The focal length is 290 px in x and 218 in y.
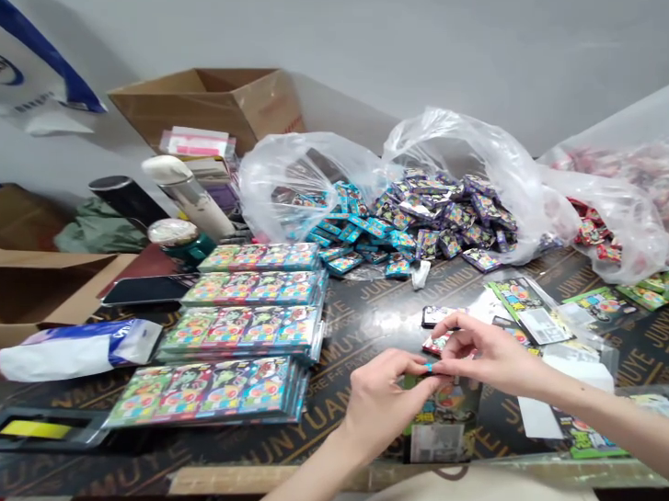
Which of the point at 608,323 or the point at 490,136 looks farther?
the point at 490,136

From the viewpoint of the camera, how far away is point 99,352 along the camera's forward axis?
0.50m

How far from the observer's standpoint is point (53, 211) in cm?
167.3

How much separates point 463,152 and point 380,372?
0.77m

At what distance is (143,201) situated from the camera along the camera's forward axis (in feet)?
2.26

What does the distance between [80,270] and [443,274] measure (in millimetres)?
1255

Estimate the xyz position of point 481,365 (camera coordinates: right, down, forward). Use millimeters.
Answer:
(132, 140, 228)

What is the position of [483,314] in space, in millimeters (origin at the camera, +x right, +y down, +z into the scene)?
(273, 156, 470)

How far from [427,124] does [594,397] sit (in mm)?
574

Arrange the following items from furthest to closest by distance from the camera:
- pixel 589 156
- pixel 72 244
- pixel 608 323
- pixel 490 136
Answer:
pixel 72 244
pixel 589 156
pixel 490 136
pixel 608 323

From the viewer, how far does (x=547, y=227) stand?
1.717ft

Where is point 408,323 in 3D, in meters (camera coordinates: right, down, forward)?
(0.132, 0.173, 0.487)

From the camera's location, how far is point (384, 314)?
1.706ft

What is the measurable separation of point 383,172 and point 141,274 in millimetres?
611

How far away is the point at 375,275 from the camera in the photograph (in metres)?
0.61

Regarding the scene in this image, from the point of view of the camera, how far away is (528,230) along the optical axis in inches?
20.38

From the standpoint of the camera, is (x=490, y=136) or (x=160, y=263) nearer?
(x=490, y=136)

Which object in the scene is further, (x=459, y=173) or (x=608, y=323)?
(x=459, y=173)

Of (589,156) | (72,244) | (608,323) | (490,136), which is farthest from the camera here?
(72,244)

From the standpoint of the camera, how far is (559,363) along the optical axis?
0.37m

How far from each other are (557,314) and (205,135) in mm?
914

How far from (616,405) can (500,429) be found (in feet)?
0.77

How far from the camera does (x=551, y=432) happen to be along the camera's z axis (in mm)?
301
